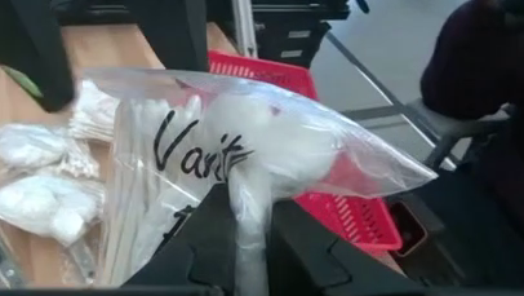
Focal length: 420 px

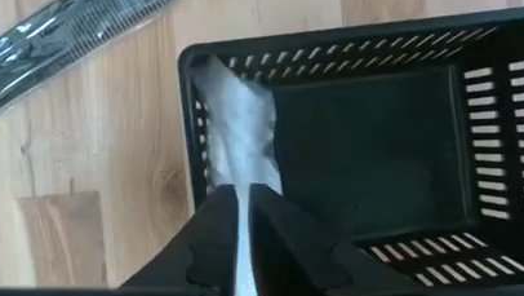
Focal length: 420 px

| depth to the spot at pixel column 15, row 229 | 19.3 cm |
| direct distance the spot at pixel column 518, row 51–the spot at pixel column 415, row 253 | 10.4 cm |
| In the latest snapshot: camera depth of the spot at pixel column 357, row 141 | 22.2 cm |
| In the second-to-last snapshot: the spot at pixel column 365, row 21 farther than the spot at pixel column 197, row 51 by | 278.9 cm |
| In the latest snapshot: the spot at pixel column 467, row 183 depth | 23.4 cm |
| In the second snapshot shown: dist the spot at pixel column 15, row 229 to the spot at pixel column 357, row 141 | 17.6 cm |
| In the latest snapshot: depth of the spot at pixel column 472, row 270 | 20.0 cm |
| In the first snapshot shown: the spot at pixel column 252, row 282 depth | 8.2 cm |
